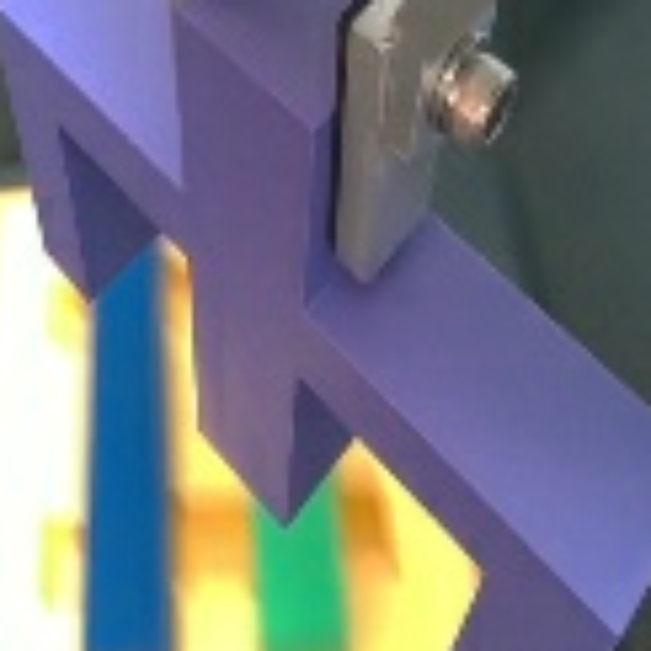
(1) How far into the scene is the board at <13, 632>, counting from the camera? Round it.
Solution: 35 centimeters, roughly.
(2) Q: distance between the board at <13, 632> and point <584, 445>? Round it.
Solution: Best guess: 29 centimeters.
(3) what's the real distance point <648, 242> to point <562, 29>
Round it.
Solution: That's roughly 12 centimeters.
(4) How far from point <168, 504> is point <290, 178>? Round it.
Solution: Roughly 24 centimeters.
(5) Estimate how far point <482, 514> lies from point <210, 525> in the physical scene. Round it.
Solution: ~26 centimeters
